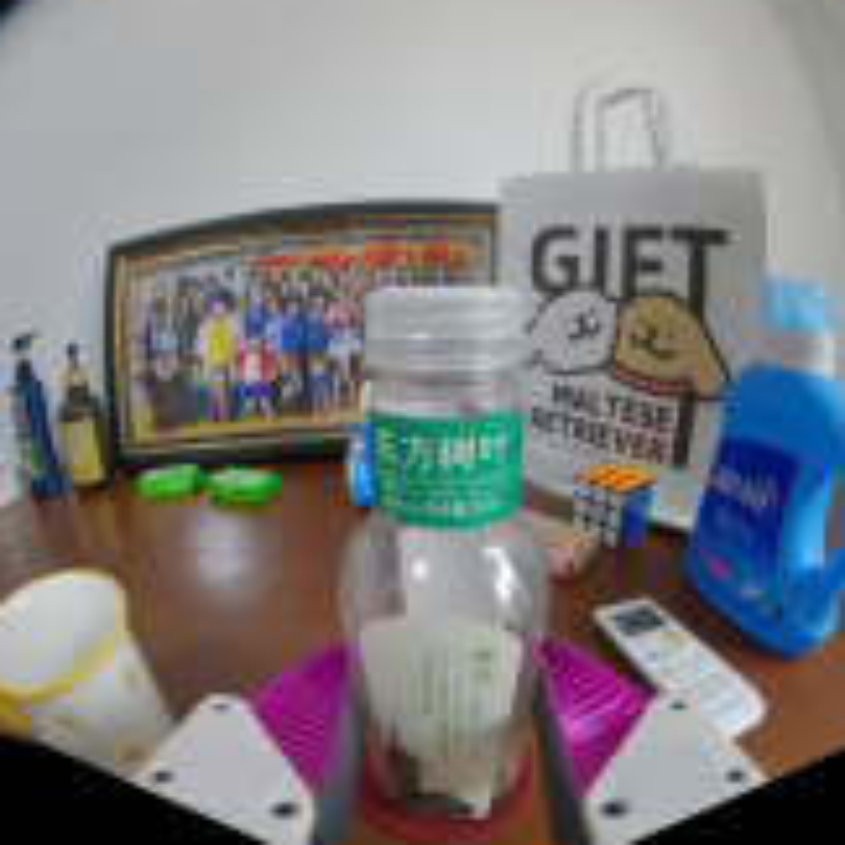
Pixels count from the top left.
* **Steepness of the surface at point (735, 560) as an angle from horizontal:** 87 deg
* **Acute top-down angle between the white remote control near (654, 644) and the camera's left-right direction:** 77 deg
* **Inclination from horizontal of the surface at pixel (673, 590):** 0 deg
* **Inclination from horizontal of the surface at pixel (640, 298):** 88 deg
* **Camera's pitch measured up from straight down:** 75 deg
